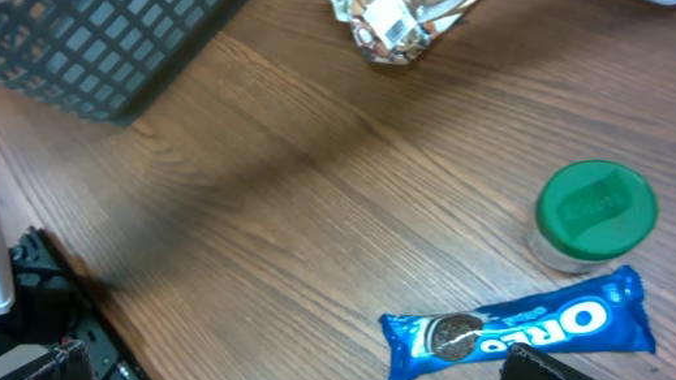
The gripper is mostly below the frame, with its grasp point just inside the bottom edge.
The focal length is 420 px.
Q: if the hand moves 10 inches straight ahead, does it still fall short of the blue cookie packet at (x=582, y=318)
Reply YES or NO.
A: NO.
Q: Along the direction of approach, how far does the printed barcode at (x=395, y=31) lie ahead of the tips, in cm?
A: For the fingertips to be even with the printed barcode at (x=395, y=31), the arm must advance 40.2 centimeters.
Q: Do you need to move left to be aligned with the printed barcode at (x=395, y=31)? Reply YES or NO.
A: NO.
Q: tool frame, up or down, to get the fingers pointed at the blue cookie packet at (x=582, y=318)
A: In the gripper's frame, the vertical direction toward the blue cookie packet at (x=582, y=318) is down.
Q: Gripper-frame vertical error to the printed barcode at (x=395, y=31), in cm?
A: For the arm to point straight at the printed barcode at (x=395, y=31), its up/down shift in the gripper's own frame is 5.8 centimeters up.
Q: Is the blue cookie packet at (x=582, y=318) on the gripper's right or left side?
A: With respect to the fingers, the blue cookie packet at (x=582, y=318) is located on the right.
